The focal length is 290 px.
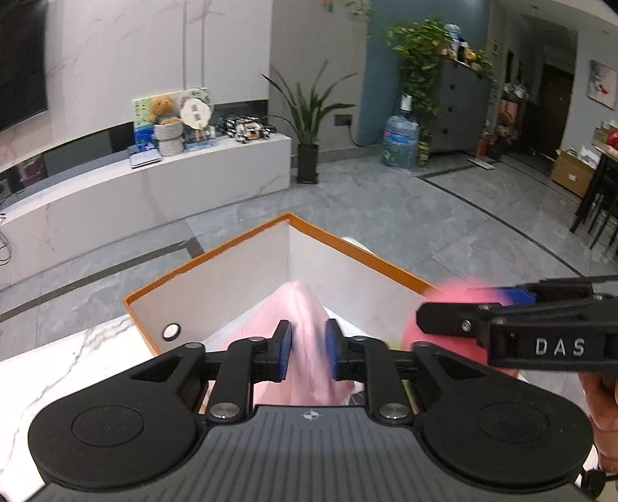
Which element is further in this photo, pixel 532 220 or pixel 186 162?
pixel 532 220

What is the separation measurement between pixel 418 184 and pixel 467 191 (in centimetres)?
41.3

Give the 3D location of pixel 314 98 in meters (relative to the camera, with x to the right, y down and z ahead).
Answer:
(0.018, -0.882, 1.421)

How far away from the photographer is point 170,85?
1130 mm

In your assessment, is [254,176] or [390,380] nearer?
[390,380]

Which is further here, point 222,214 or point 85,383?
point 222,214

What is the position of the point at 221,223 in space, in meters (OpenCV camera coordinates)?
(-0.422, -0.165, 1.299)

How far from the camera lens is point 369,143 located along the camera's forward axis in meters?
2.186

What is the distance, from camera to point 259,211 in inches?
55.09

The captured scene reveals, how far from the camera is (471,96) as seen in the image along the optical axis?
2109mm

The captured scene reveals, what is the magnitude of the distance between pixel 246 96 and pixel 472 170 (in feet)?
6.863

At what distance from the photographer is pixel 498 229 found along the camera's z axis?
1458mm

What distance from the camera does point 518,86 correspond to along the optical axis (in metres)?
3.160

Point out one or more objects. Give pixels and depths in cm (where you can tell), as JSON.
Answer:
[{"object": "pale pink cloth", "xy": [305, 309], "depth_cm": 14.9}, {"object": "potted plant", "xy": [309, 128], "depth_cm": 153.5}, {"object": "water bottle", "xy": [400, 141]}]

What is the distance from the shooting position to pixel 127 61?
91.5 centimetres

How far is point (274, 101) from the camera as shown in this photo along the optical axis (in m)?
1.537

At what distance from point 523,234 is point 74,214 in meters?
2.425

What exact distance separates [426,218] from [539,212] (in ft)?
4.152
